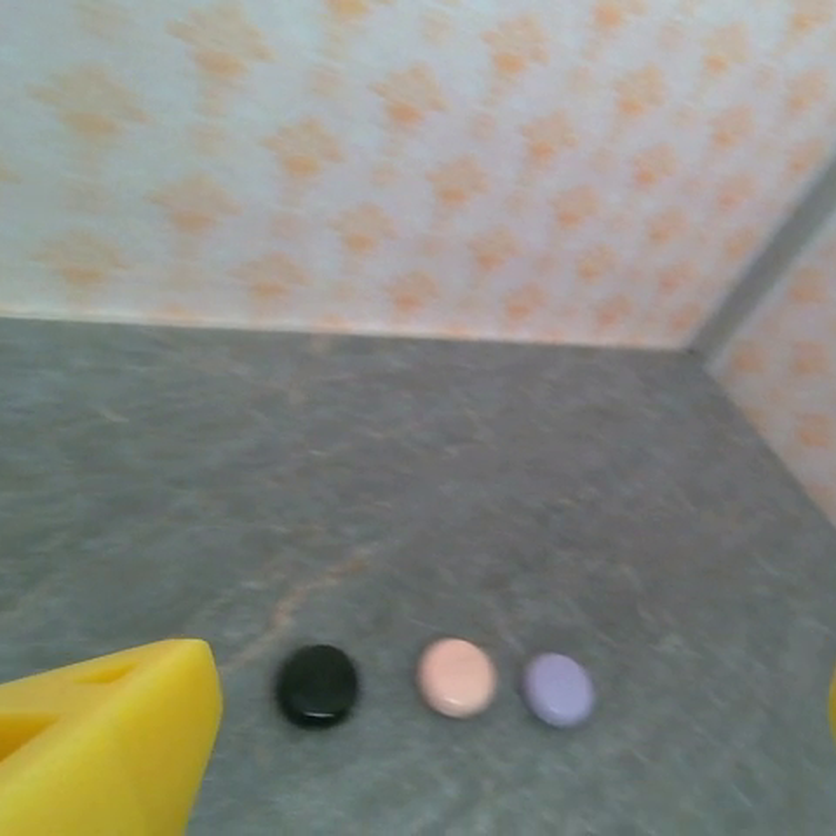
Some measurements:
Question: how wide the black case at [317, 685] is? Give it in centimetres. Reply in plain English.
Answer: The black case at [317, 685] is approximately 4.7cm in width.

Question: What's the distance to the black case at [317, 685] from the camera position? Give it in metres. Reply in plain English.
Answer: The distance between the lens and the black case at [317, 685] is 0.393m.

